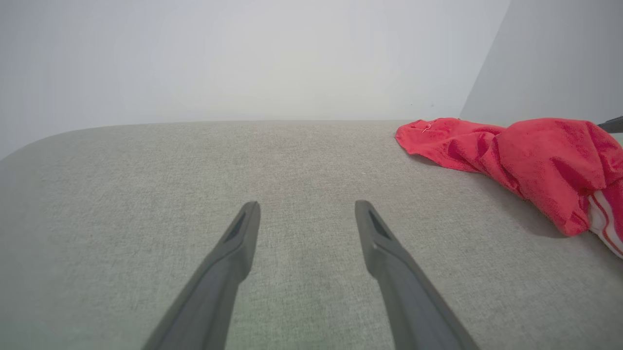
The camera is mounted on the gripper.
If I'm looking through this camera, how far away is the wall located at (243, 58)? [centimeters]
49.8 cm
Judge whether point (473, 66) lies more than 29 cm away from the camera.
yep
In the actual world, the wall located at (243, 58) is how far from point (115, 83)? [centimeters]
25.8 cm
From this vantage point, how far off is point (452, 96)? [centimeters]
67.2 cm
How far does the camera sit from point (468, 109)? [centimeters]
71.6 cm
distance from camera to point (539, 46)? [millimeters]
643 mm
